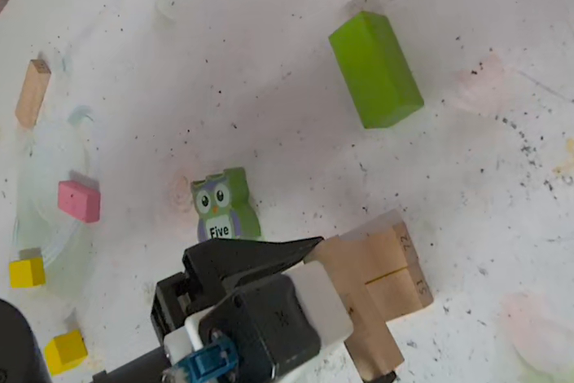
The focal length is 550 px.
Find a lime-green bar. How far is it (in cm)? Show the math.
Position in the image: (374, 69)
Edges: (352, 17), (398, 122)
Size in pixels = sqrt((398 - 352)^2 + (122 - 17)^2) = 115 px
Physical size ≈ 6.5 cm
Depth = focal length * physical size / size in pixels = 550 * 6.5 / 115 = 31.1 cm
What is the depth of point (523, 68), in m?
0.298
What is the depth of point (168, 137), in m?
0.495
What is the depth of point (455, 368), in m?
0.330
